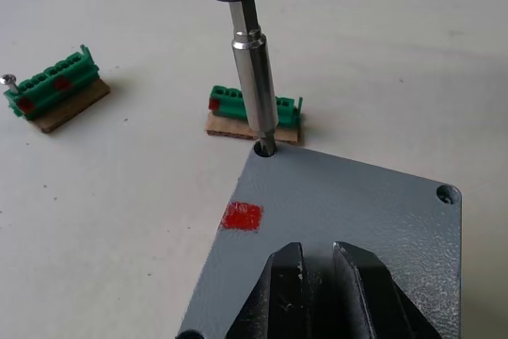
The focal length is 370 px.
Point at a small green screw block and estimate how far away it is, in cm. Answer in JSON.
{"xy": [74, 72], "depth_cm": 19.4}
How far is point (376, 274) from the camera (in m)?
0.079
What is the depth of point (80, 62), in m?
0.194
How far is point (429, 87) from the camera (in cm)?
23.5
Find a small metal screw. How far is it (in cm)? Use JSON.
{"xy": [7, 79], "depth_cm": 17.5}
